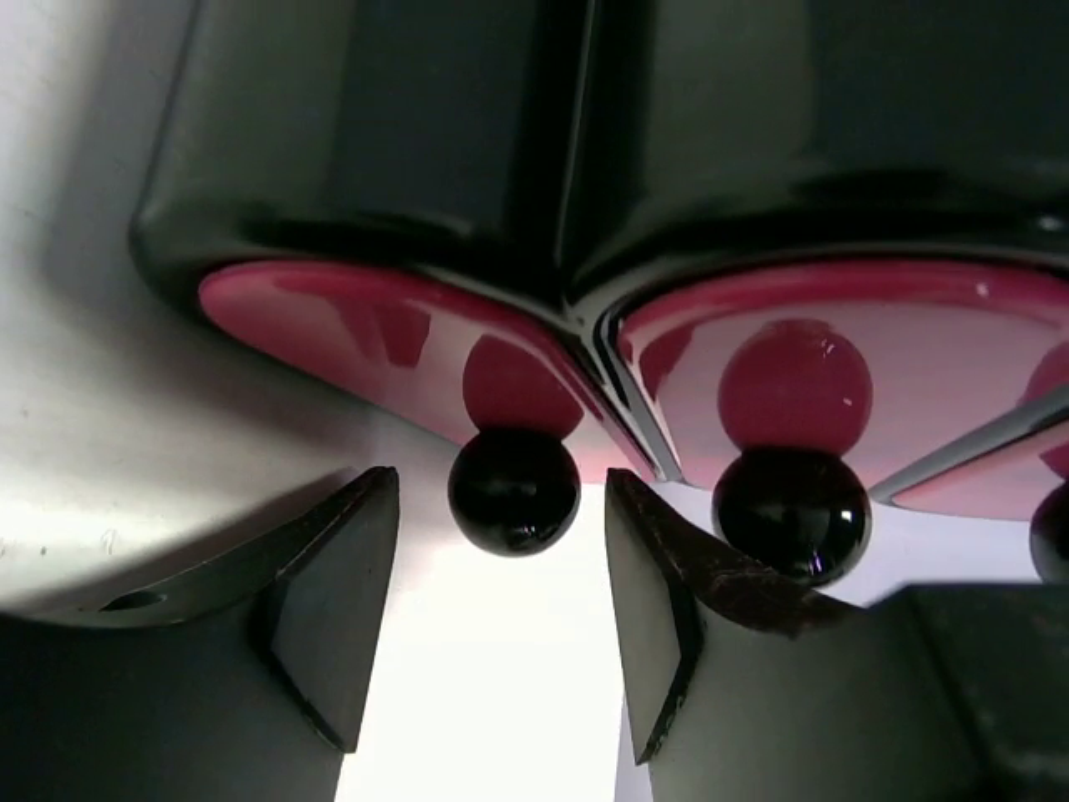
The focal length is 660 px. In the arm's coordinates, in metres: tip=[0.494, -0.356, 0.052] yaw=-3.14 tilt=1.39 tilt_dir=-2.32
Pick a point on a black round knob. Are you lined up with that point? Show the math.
Black round knob: at (513, 480)
Spot straight below the gripper: (498, 481)
Offset right in the image ≈ -0.007 m (measured in the arm's xy plane; from this camera angle, the point appears right of the landing spot)
Offset up in the image ≈ 0.002 m
Image right, in the arm's axes = (cos(yaw), sin(yaw)) = (cos(-3.14), sin(-3.14)) = (-1.000, -0.002)
Image up, in the arm's axes = (-sin(yaw), cos(yaw)) = (0.002, -1.000)
Move = offset right × image right + offset up × image up = -0.007 × (-1.000, -0.002) + 0.002 × (0.002, -1.000) = (0.007, -0.002) m
New position = tip + move = (0.494, -0.356) + (0.007, -0.002) = (0.501, -0.358) m
Length of the move = √(0.007² + (-0.002)²) = 0.007 m
Lined up (within 0.02 m)? 0.007 < 0.02, so yes
